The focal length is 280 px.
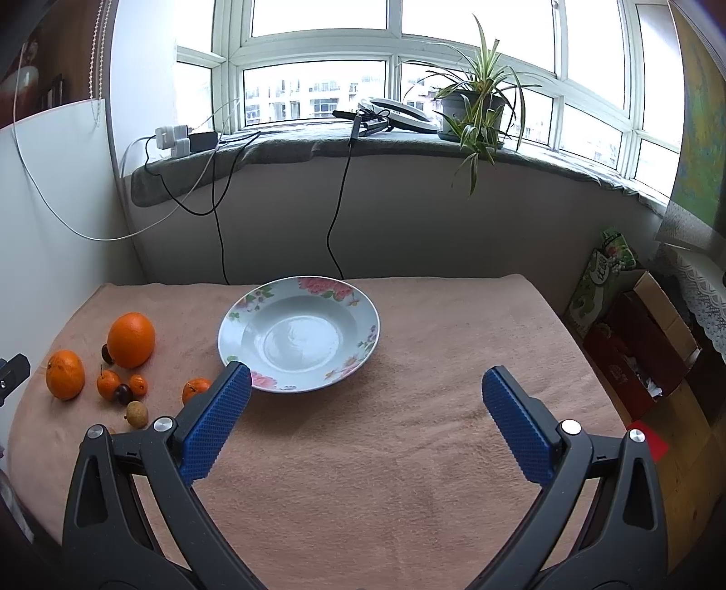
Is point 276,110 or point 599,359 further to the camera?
point 276,110

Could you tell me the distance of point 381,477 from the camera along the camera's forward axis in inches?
7.37

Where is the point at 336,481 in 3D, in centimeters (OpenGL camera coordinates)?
(-2.3, -15.6, -18.3)

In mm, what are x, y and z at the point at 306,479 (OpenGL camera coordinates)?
(-48, -156, -183)

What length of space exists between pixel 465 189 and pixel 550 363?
0.353 meters

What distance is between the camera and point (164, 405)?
0.225 meters

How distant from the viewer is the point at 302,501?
0.167 m

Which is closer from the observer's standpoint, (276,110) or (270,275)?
(270,275)

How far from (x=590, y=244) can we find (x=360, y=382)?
0.727 meters

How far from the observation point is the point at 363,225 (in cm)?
51.5

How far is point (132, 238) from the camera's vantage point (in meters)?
0.490

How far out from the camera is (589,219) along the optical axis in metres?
0.531

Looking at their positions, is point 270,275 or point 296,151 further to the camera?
point 270,275

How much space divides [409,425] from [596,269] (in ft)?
2.334

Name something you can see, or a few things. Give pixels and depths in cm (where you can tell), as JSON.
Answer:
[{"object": "windowsill", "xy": [363, 140], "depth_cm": 43.0}, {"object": "potted plant", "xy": [474, 108]}, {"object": "towel", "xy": [408, 454], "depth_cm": 20.5}, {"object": "floral white plate", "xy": [299, 333], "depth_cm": 32.1}, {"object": "mandarin", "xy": [195, 390]}]

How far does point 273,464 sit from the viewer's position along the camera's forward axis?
0.192 m

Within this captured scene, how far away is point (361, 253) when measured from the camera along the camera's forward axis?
54.5cm

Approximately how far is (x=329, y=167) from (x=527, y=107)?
1314mm
